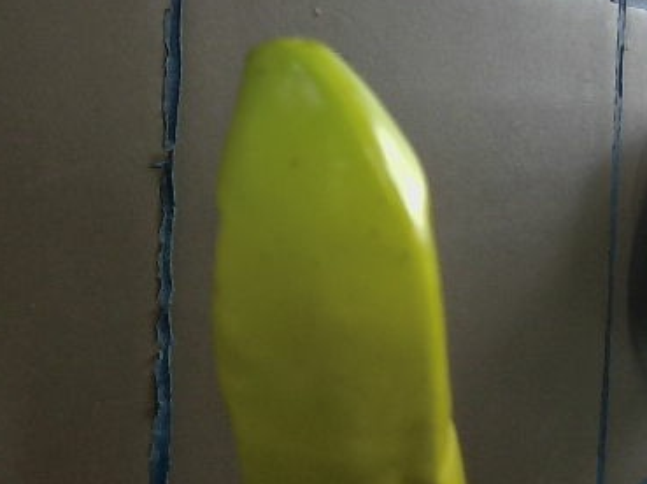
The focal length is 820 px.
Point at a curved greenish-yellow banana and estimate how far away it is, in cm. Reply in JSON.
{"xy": [327, 309], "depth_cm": 13.5}
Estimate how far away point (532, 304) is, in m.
0.541
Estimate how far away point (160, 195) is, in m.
0.333
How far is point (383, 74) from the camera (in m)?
0.425
